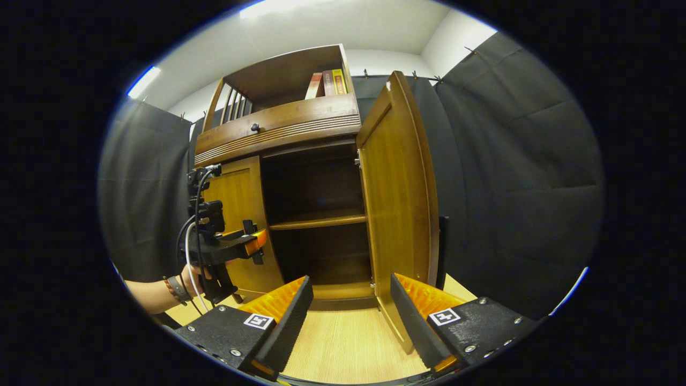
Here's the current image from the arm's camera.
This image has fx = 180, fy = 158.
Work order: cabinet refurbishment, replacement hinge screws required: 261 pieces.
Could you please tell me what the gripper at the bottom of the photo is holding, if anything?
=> Nothing; its jaws are empty.
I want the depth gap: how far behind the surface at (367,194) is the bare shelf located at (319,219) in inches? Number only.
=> 3.7
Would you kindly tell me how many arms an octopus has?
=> An octopus has eight arms.
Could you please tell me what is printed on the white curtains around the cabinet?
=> The curtains around the cabinet are actually black rather than white, and no print is visible on them.
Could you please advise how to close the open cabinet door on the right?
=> Push it gently along its hinged swing, keeping fingers and the gripper clear of the closing edge.
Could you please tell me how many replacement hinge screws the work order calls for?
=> The work order calls for 261 pieces.
